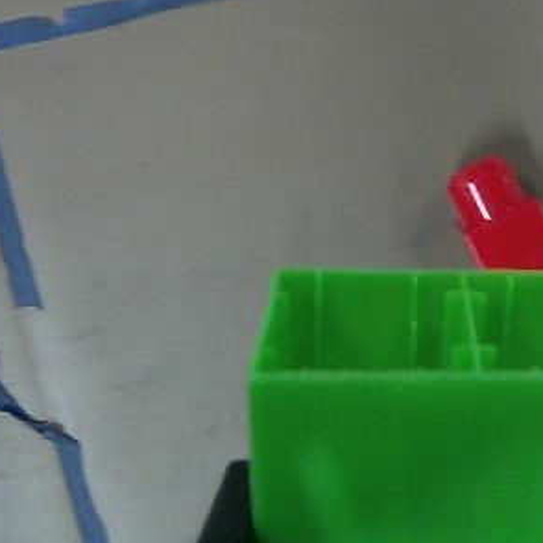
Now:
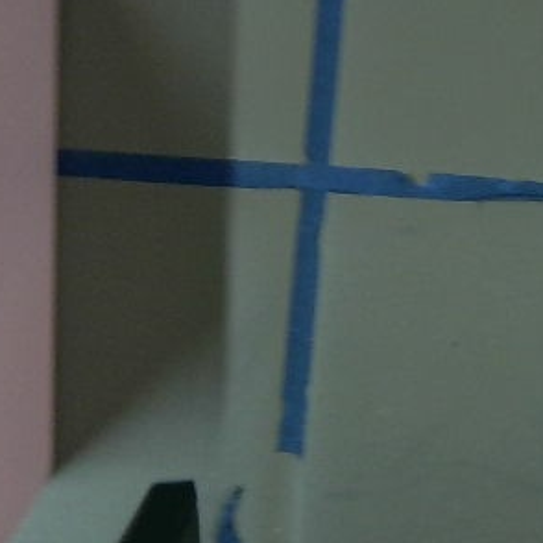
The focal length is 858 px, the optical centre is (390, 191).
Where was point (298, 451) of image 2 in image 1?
[36, 303]
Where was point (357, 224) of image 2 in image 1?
[13, 77]
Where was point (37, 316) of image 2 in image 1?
out of view
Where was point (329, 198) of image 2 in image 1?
out of view
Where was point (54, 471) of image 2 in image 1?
out of view
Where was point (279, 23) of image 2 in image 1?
out of view
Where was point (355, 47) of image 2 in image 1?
out of view
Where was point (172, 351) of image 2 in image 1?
out of view
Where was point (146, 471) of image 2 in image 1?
out of view
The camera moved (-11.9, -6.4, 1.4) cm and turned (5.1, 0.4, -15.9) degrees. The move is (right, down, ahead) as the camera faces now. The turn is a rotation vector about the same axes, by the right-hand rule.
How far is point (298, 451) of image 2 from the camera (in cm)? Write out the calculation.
In image 1: (36, 303)
Lens distortion: small
With the camera's turn undone = (36, 303) rotated by (-5.1, -0.4, 15.9) degrees = (-3, 277)
Shift in x = -3 - 298 = -301 px
Pixels from centre = -3 - 390 = -393 px
Depth = (focal length * move right - pixels from centre * move ahead) / shift = (858 * (-11.9) - (-393) * 1.4) / (-301) = (-10210.2 - (-550.2)) / (-301) = -9660 / (-301) = 32.1 cm
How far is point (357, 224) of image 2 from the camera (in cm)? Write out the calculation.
In image 1: (13, 77)
Lens distortion: small
With the camera's turn undone = (13, 77) rotated by (-5.1, -0.4, 15.9) degrees = (46, 54)
Shift in x = 46 - 357 = -311 px
Pixels from centre = 46 - 390 = -344 px
Depth = (focal length * move right - pixels from centre * move ahead) / shift = (858 * (-11.9) - (-344) * 1.4) / (-311) = (-10210.2 - (-481.6)) / (-311) = -9728.6 / (-311) = 31.3 cm
